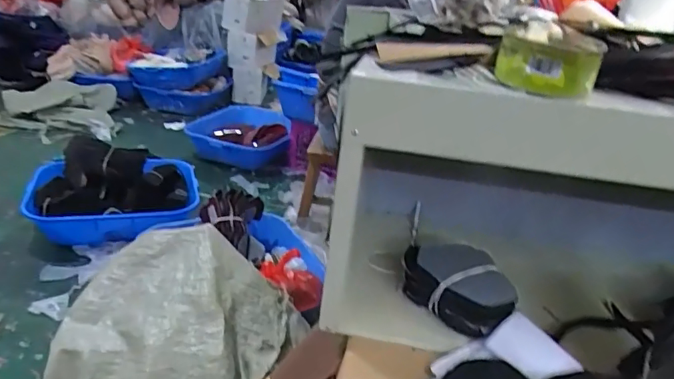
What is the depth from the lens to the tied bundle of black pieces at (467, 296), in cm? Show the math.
Opposite edges: (402, 290), (516, 290)
Actual size across the view ≈ 12.8 cm
Apparent size = 516 - 402 = 114 px
Focal length ≈ 510 px
Depth = focal length × actual size / apparent size = 510 × 12.8 / 114 = 57.3 cm
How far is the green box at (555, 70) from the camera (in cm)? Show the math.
Opposite edges: (496, 57), (597, 75)
Actual size across the view ≈ 8.6 cm
Apparent size = √((597 - 496)² + (75 - 57)²) = 103 px
Depth = focal length × actual size / apparent size = 510 × 8.6 / 103 = 42.6 cm
